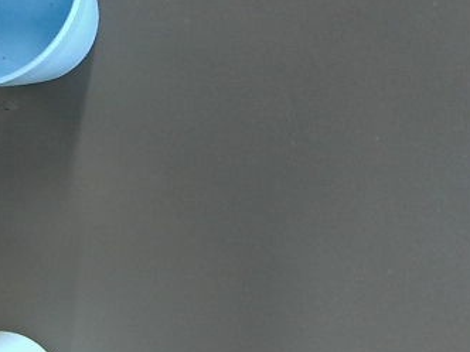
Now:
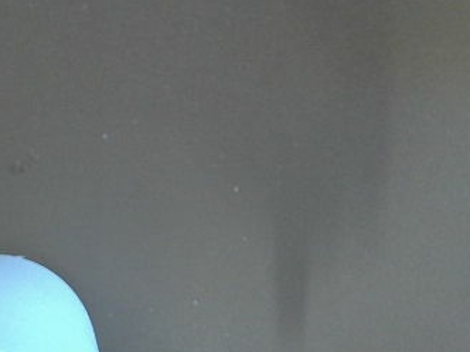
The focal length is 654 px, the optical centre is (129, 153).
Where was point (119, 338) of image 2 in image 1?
[114, 18]
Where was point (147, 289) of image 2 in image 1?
out of view
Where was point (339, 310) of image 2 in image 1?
[262, 4]
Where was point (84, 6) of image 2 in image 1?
out of view
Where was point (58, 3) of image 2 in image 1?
out of view
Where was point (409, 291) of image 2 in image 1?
out of view
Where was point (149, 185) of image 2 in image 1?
out of view
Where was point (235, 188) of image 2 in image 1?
out of view
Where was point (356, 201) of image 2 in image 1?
out of view
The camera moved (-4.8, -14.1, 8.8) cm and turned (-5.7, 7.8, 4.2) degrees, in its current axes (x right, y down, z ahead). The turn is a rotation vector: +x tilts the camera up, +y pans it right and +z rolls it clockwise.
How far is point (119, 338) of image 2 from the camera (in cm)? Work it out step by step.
In image 1: (114, 18)
Lens distortion: small
Without the rotation = (114, 18) rotated by (5.7, -7.8, -4.2) degrees = (10, -49)
Shift in y = -49 - 338 = -387 px
Pixels from centre = -49 - 153 = -202 px
Depth = (focal length * move down - pixels from centre * move ahead) / shift = (654 * (-14.1) - (-202) * 8.8) / (-387) = (-9221.4 - (-1777.6)) / (-387) = -7443.8 / (-387) = 19.2 cm
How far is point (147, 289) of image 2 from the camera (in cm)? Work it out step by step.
In image 1: out of view, so can't triangulate
Estimated depth ≈ 19.1 cm
